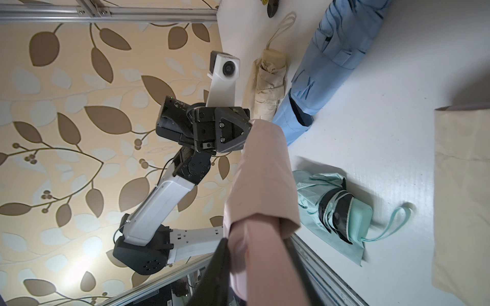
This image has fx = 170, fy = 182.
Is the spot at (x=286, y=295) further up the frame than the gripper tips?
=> No.
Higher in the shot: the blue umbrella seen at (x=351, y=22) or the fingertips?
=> In the shot, the blue umbrella seen at (x=351, y=22) appears higher than the fingertips.
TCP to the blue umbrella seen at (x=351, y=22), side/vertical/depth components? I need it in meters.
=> 0.109 m to the right, 0.120 m up and 0.162 m forward from the fingertips.
